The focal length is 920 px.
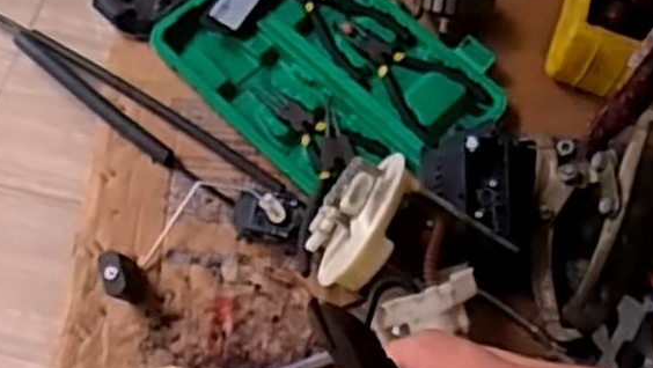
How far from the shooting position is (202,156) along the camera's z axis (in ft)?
2.817

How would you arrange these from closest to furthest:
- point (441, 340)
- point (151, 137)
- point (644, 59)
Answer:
point (441, 340) < point (644, 59) < point (151, 137)

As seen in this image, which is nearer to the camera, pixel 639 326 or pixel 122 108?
pixel 639 326

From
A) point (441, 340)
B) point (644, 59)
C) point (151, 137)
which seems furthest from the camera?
point (151, 137)

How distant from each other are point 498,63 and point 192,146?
1.045 feet

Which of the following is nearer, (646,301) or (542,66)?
(646,301)

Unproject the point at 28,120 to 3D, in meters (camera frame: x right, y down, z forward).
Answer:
(-0.285, -0.061, 0.883)

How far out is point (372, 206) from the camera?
0.699 metres

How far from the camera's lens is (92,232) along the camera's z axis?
817 mm

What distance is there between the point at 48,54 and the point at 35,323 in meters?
0.273

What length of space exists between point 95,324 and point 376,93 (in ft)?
1.098

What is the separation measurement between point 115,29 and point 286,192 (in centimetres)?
25.4

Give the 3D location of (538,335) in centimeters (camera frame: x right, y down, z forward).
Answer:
(18.3, 12.9, 79.1)

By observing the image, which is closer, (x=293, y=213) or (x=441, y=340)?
(x=441, y=340)

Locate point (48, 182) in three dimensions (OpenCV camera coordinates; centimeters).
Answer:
(-25.8, -0.2, 85.6)

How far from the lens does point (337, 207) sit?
28.68 inches

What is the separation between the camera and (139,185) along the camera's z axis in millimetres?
841

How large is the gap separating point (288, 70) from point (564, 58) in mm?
265

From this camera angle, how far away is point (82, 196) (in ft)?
2.726

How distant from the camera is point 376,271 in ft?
2.334

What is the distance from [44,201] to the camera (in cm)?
84.8

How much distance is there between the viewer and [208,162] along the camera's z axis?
0.858 metres
